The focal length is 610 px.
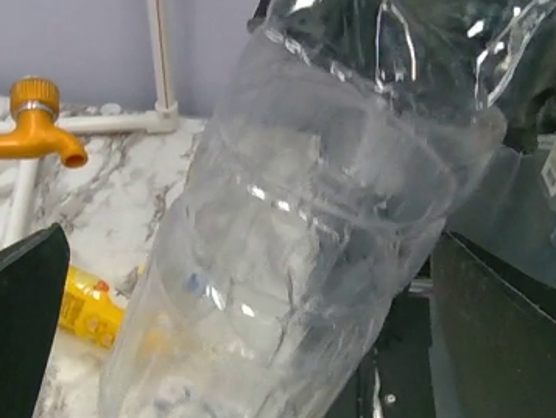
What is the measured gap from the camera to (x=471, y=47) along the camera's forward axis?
0.304 ft

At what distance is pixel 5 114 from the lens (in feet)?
3.078

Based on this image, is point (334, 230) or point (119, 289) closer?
point (334, 230)

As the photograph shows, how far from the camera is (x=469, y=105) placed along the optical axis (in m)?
0.094

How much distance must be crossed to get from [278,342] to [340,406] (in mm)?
558

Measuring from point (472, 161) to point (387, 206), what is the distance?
0.016 meters

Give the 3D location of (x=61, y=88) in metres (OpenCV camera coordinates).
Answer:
(-0.355, -0.198, 0.985)

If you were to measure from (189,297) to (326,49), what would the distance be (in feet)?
0.182

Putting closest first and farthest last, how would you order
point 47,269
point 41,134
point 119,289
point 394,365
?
point 47,269
point 41,134
point 394,365
point 119,289

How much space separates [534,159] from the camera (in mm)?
929

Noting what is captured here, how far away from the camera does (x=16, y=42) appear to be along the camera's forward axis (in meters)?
0.935

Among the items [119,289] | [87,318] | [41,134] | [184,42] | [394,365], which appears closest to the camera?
[41,134]

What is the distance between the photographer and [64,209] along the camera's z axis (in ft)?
2.664

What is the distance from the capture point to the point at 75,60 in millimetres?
945

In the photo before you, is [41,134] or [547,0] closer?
[547,0]

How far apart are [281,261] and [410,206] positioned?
0.96 inches

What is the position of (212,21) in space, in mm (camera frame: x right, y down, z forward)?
(-97, -277, 885)

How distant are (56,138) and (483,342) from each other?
0.409 m

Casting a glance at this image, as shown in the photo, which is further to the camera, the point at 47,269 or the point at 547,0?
the point at 47,269

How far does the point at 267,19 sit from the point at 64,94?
976 mm

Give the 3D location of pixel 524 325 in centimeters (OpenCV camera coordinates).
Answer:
(4.1, 1.9, 10.3)

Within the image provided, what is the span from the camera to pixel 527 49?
0.095m

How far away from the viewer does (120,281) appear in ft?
2.420
